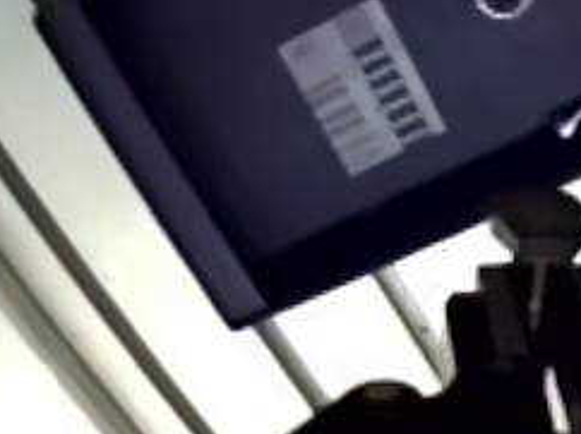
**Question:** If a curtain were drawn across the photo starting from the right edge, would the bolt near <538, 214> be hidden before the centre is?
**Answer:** yes

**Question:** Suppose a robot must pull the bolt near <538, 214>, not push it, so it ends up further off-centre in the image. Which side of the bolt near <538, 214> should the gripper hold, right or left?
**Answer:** right

